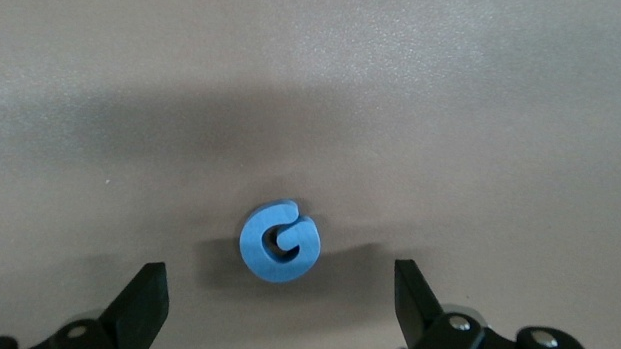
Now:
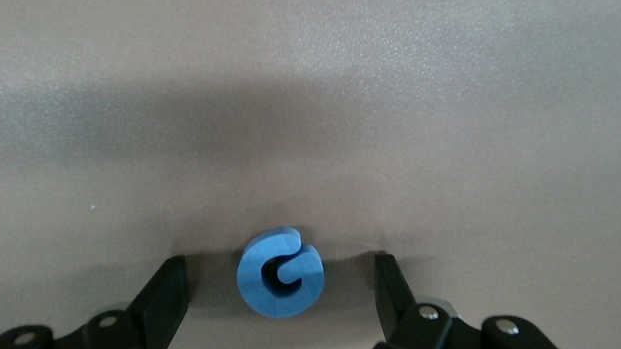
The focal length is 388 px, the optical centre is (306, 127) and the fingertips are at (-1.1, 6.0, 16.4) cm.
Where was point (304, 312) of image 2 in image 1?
[302, 278]
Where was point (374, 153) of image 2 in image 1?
[374, 148]
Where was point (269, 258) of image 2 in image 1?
[269, 226]
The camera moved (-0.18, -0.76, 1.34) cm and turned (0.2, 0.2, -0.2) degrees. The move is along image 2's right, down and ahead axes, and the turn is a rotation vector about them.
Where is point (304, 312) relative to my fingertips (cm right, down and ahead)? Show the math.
Match in image 1: (302, 278)
Lens distortion: small
Without the rotation = (302, 278) rotated by (-0.2, -0.2, 0.2) degrees = (300, 280)
Shift in y = 280 − 312 = -32 px
Pixels from centre = 280 − 127 = 153 px
Depth = (focal length × move down − pixels from centre × move ahead) ÷ shift = (388 × (-0.76) − 153 × 1.34) ÷ (-32) = (-294.88 − 205.02) ÷ (-32) = -499.9 ÷ (-32) = 15.6 cm
Right of the camera = (x − centre x) × depth ÷ focal length = (304 − 306) × 15.6 ÷ 388 = -0.1 cm
Down from the camera = (y − centre y) × depth ÷ focal length = (312 − 127) × 15.6 ÷ 388 = 7.4 cm
Offset = (right, down, depth) − fingertips = (-0.1, 7.4, 15.6) − (-1.1, 6.0, 16.4) = (1.0, 1.4, -0.8) cm
Is that point where the fingertips would close? maybe
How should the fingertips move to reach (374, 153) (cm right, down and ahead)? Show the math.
Match in image 1: (374, 148)
Lens distortion: small
Without the rotation = (374, 148) rotated by (-0.2, -0.2, 0.2) degrees = (373, 150)
Shift in y = 150 − 153 = -3 px, too small to triangulate
Estimated depth ≈ 14.5 cm
Right of the camera = (x − centre x) × depth ÷ focal length = (374 − 306) × 14.5 ÷ 388 = 2.5 cm
Down from the camera = (y − centre y) × depth ÷ focal length = (153 − 127) × 14.5 ÷ 388 = 1.0 cm
Offset = (right, down, depth) − fingertips = (2.5, 1.0, 14.5) − (-1.1, 6.0, 16.4) = (3.6, -5.0, -1.9) cm
Is that point where the fingertips would close? no
